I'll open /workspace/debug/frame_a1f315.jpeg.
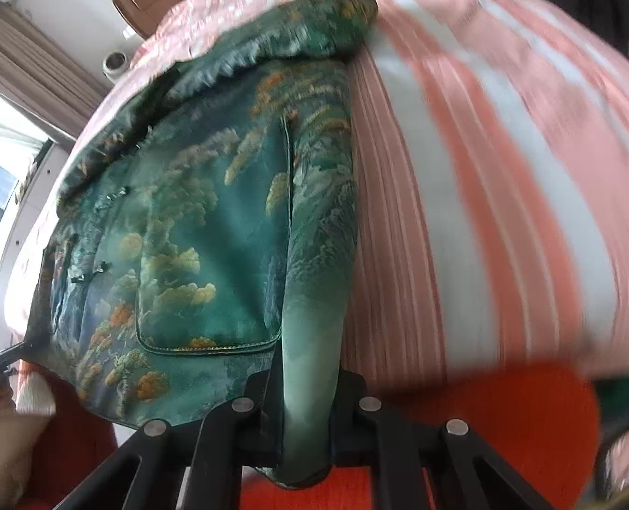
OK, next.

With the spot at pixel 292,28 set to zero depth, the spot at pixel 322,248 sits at -4.4 in.
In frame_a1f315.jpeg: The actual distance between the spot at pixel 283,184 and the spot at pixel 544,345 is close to 6.8 in.
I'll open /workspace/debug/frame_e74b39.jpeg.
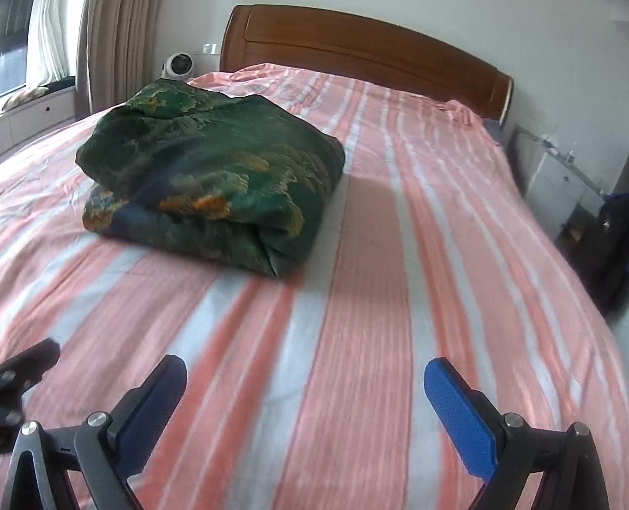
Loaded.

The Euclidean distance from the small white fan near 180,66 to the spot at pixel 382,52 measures 51.3 in.
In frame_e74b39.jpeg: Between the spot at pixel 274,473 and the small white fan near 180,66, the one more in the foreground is the spot at pixel 274,473.
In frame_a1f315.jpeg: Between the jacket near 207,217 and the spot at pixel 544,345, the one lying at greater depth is the jacket near 207,217.
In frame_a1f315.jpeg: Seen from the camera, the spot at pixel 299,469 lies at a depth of 2.6 in.
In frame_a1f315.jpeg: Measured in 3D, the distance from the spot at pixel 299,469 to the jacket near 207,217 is 6.4 in.
